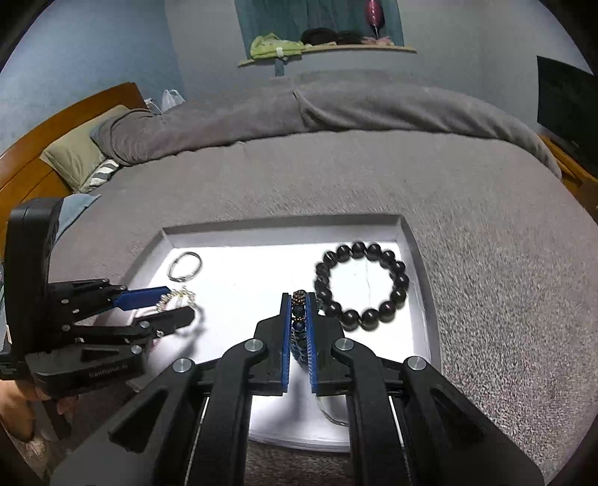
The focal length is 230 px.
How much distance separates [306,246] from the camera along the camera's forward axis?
0.240 meters

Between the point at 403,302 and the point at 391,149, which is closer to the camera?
the point at 403,302

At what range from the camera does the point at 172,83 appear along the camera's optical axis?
1.585 meters

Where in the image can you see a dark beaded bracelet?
(361, 286)

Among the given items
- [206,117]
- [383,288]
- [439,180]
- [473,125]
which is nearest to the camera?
[383,288]

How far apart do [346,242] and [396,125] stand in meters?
0.426

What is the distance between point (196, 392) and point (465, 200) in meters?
0.338

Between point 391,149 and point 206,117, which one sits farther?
point 206,117

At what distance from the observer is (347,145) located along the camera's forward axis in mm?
439

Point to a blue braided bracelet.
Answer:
(299, 318)

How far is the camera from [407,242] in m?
0.185

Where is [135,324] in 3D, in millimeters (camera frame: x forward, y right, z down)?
(124, -112, 55)

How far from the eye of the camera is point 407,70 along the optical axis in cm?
141.3

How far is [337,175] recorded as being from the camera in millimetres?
346

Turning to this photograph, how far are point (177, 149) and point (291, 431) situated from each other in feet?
2.773

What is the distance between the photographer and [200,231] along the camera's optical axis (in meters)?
0.260

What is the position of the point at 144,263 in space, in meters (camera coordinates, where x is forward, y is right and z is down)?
(0.240, -0.187, 0.022)

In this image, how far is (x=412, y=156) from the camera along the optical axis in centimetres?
36.1

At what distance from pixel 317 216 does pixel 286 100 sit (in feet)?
1.656
